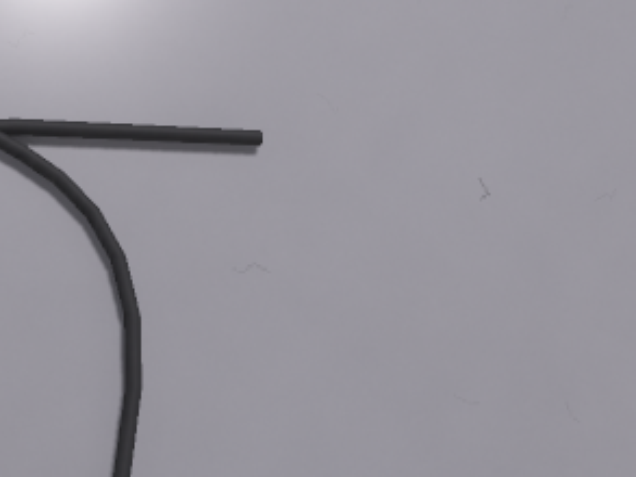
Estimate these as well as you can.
Query: The spot at pixel (611, 354) from the spot at pixel (604, 139), distance?
(a) 0.053 m
(b) 0.024 m
Result: (a) 0.053 m
Query: Range to the spot at pixel (196, 146)?
(a) 0.478 m
(b) 0.121 m
(c) 0.240 m
(d) 0.950 m
Result: (c) 0.240 m
Query: The spot at pixel (142, 454) to the spot at pixel (530, 215), how far?
(a) 0.069 m
(b) 0.109 m
Result: (b) 0.109 m
Query: Find the depth of the spot at pixel (611, 354).
(a) 0.166 m
(b) 0.268 m
Result: (b) 0.268 m
Query: Which is the closer of the two, the spot at pixel (489, 345) or the spot at pixel (142, 454)?
(a) the spot at pixel (142, 454)
(b) the spot at pixel (489, 345)
Result: (a) the spot at pixel (142, 454)
Query: How far away from the viewer does the spot at pixel (530, 215) sit?
(a) 0.270 m
(b) 0.142 m
(c) 0.514 m
Result: (a) 0.270 m
